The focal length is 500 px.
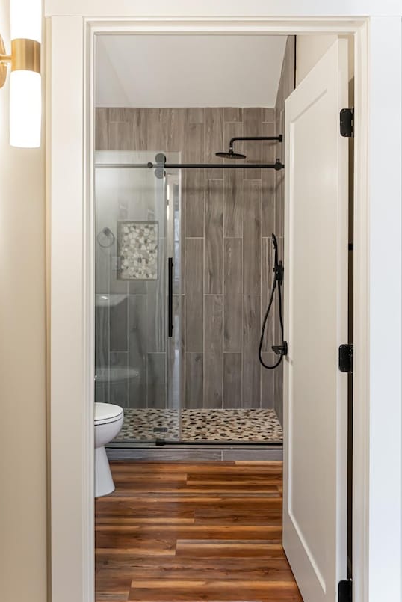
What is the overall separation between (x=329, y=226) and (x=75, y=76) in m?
0.89

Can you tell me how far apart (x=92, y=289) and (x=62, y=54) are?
2.18 ft

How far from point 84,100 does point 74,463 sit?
1.03 meters

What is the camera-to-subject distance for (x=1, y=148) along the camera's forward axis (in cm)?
118

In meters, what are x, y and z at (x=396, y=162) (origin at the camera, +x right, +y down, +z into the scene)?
(0.55, -0.39, 1.40)

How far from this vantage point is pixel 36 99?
1.03m

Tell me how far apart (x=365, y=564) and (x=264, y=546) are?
1.00 meters

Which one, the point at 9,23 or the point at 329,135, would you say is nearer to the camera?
the point at 9,23

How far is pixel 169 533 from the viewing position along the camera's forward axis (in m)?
2.45

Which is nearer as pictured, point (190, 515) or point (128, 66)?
point (190, 515)

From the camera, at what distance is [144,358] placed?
3.43 meters

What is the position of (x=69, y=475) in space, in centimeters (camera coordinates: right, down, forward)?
(-37, 50, 145)

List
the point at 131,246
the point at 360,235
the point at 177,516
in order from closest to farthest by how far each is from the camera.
the point at 360,235, the point at 177,516, the point at 131,246

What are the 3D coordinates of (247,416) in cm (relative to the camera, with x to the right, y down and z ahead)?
(38, 95, 416)

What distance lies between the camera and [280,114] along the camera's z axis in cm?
398

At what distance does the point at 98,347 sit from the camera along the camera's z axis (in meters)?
3.33

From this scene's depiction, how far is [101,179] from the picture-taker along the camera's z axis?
332 cm

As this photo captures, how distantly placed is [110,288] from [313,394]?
6.14 feet

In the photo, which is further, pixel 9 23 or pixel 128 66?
pixel 128 66

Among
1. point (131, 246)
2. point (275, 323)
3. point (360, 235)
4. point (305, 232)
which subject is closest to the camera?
point (360, 235)

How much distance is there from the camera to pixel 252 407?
437 centimetres

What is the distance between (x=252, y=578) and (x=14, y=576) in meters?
1.17

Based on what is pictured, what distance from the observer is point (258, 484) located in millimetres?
2989
